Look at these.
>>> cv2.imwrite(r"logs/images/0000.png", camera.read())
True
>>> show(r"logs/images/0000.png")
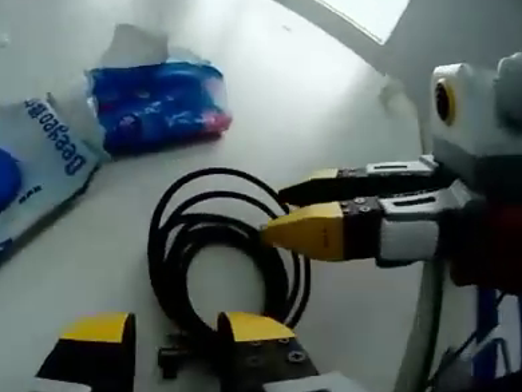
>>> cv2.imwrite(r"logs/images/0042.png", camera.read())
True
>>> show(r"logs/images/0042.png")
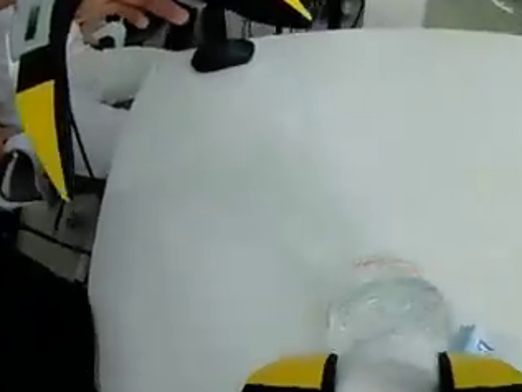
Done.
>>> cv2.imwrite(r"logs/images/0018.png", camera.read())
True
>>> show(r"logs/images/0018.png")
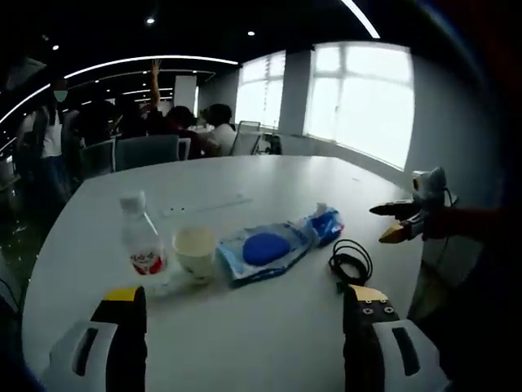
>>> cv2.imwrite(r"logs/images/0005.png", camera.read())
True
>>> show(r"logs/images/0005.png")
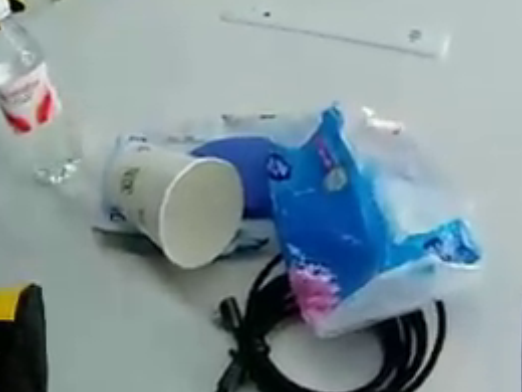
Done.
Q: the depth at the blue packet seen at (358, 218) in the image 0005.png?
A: About 221 millimeters.
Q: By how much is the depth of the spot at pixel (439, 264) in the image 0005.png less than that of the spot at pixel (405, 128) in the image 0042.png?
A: 193 millimeters.
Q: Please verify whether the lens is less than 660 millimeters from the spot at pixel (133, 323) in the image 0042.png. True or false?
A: True.
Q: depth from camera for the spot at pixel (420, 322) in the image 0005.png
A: About 228 millimeters.
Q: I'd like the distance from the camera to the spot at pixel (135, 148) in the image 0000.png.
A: About 204 millimeters.
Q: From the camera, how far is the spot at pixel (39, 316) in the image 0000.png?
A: About 109 millimeters.
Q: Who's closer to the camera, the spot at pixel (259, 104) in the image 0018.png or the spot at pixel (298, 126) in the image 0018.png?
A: The spot at pixel (298, 126) in the image 0018.png.
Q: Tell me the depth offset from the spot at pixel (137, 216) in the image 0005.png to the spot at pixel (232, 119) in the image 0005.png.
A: About 109 millimeters.
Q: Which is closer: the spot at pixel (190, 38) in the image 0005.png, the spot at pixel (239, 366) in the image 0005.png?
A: The spot at pixel (239, 366) in the image 0005.png.
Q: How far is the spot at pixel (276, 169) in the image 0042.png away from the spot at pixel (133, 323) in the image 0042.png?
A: About 210 millimeters.
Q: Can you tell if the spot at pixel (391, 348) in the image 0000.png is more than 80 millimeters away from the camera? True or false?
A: True.
